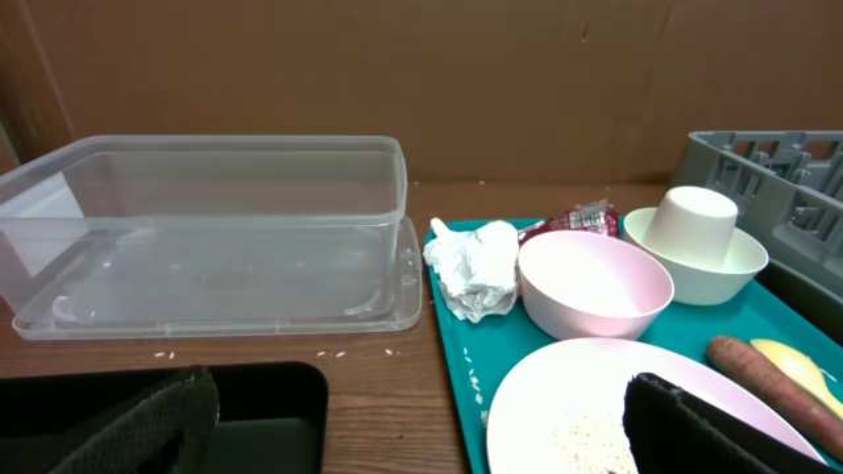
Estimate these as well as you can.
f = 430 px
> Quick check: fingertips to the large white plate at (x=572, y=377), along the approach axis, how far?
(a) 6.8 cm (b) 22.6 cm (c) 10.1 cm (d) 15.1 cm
(d)
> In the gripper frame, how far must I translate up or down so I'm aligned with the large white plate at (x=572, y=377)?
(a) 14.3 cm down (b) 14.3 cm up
(a)
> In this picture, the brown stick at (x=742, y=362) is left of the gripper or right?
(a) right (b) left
(a)
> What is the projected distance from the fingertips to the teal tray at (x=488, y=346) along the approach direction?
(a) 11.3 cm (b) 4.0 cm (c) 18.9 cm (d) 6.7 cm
(c)
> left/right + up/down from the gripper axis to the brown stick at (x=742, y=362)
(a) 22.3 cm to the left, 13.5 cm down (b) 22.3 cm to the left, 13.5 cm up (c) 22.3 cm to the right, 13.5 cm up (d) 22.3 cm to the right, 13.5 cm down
(d)
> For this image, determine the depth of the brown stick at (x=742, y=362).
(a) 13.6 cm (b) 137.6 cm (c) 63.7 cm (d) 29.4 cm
(d)
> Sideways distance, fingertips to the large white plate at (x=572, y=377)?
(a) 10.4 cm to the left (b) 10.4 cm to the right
(b)
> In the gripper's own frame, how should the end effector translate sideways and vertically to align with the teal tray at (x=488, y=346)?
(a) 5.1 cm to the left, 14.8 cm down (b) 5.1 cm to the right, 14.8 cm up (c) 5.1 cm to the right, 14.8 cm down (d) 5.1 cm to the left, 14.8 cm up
(c)
